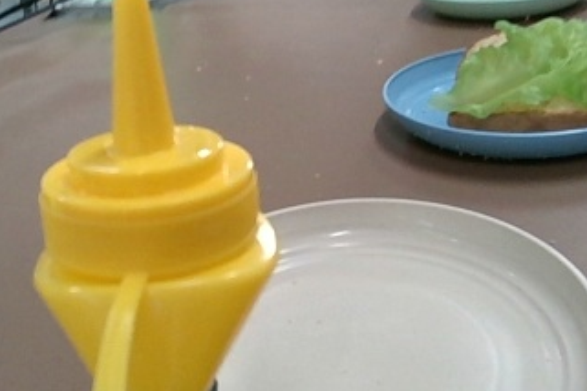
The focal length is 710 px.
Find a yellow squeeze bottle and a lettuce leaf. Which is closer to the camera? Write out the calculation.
Yellow squeeze bottle: pixel (156, 264), depth ≈ 11.8 cm
Lettuce leaf: pixel (571, 59), depth ≈ 50.8 cm
Comparison: 11.8 < 50.8
Closer: yellow squeeze bottle
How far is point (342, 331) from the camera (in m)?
0.321
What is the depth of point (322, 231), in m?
0.382
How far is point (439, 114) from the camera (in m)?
0.524
